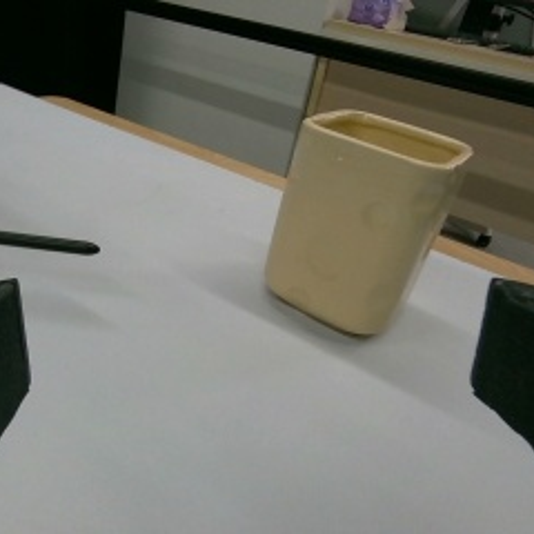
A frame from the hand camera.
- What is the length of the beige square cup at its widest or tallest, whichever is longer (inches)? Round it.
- Roughly 5 in.
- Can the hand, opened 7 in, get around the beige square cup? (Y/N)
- Y.
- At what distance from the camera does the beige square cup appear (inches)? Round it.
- Maybe 10 in.
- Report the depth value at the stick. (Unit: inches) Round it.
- Close to 10 in.
